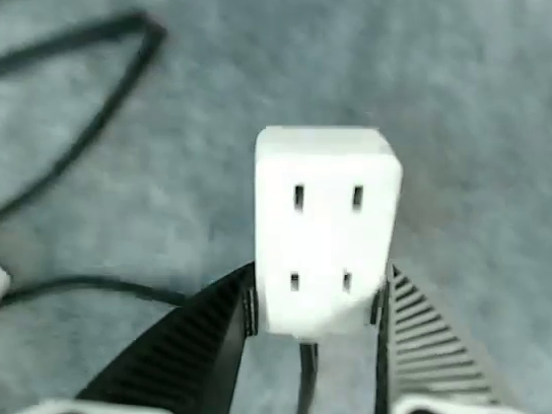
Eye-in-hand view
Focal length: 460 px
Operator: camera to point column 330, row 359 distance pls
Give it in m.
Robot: Somewhere near 0.171 metres.
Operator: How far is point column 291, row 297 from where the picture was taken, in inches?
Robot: Maybe 4.6 inches.
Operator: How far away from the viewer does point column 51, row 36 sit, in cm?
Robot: Maybe 11.7 centimetres.
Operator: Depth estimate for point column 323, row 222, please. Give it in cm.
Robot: That's 10.6 centimetres.
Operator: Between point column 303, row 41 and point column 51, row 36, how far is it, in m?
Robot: Roughly 0.064 metres.
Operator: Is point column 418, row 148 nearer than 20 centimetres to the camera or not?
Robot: Yes
